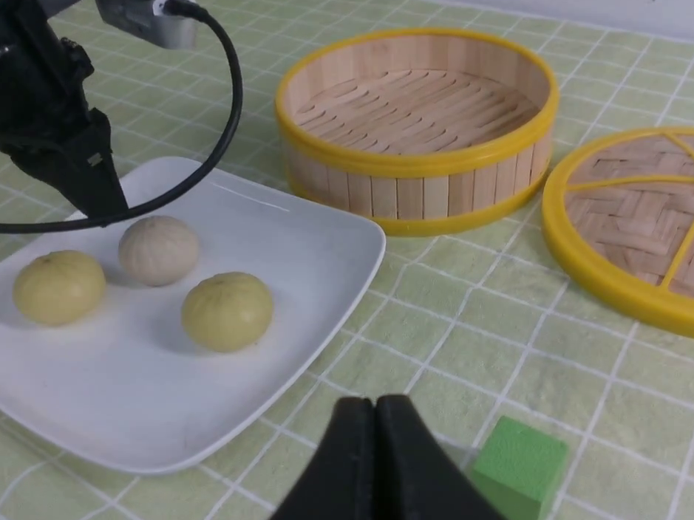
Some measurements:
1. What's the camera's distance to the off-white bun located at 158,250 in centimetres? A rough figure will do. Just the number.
44
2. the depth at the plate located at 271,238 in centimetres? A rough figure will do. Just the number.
50
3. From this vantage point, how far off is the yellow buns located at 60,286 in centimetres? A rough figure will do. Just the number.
42
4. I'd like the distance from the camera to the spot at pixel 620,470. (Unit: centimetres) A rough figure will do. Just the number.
35
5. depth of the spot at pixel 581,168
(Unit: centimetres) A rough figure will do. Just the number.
52
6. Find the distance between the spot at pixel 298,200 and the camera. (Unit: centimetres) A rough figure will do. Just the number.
50
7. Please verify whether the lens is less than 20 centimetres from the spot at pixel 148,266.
no
